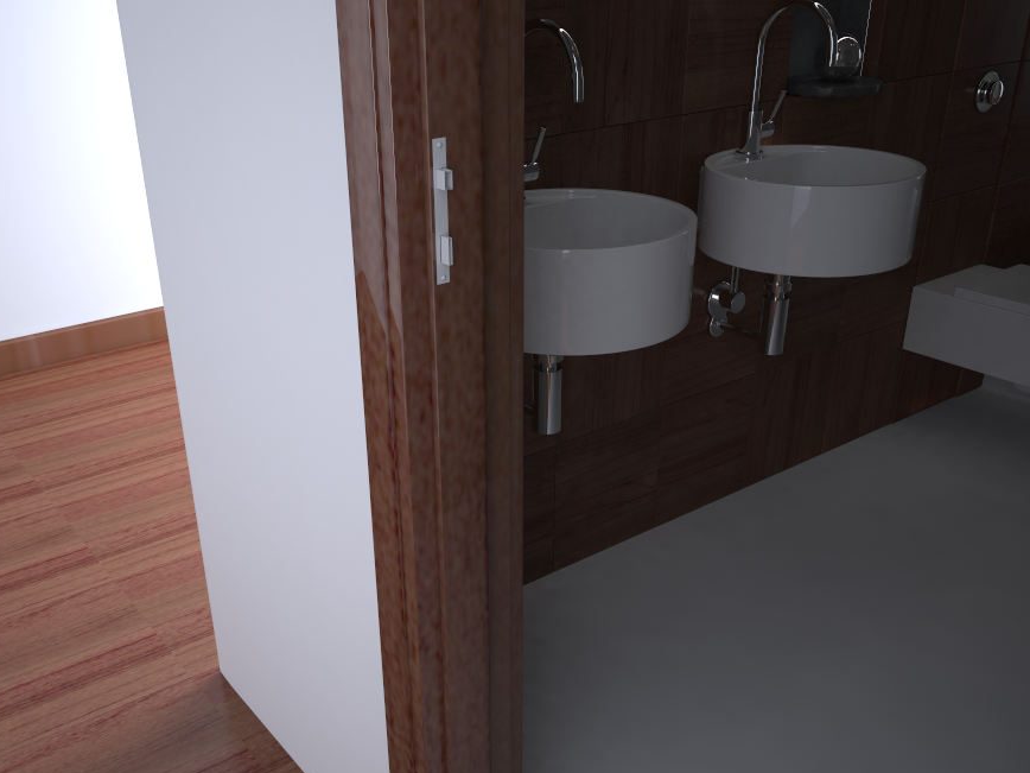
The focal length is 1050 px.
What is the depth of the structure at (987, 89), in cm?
268.1
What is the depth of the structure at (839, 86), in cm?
233.5
